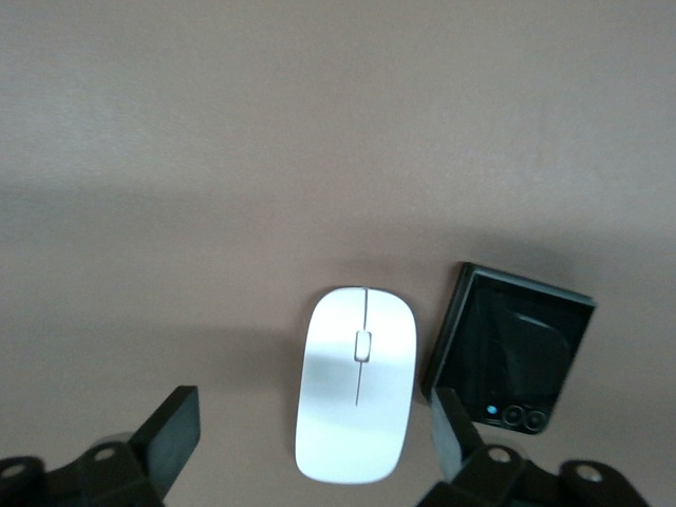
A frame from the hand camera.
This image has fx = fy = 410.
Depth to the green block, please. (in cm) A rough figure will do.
not visible
what's the real distance the mouse at pixel column 358, row 383 to the point at column 646, row 171
(in cm) A rough figure will do.
19cm
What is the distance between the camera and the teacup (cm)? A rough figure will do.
can't see any teacup
